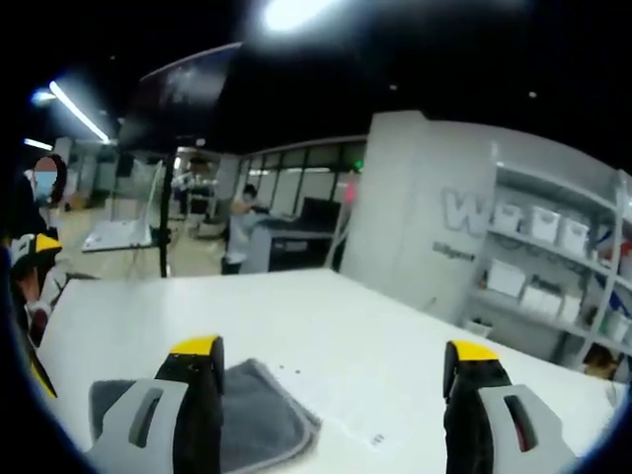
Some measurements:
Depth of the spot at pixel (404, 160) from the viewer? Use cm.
approx. 239.2 cm
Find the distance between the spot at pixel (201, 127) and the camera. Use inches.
approx. 16.5 in
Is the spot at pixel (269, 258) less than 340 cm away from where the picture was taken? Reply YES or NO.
YES
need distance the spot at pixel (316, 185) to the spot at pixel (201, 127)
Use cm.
approx. 384.5 cm
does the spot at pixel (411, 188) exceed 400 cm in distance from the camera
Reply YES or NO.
NO
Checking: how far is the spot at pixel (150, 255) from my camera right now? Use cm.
approx. 218.1 cm
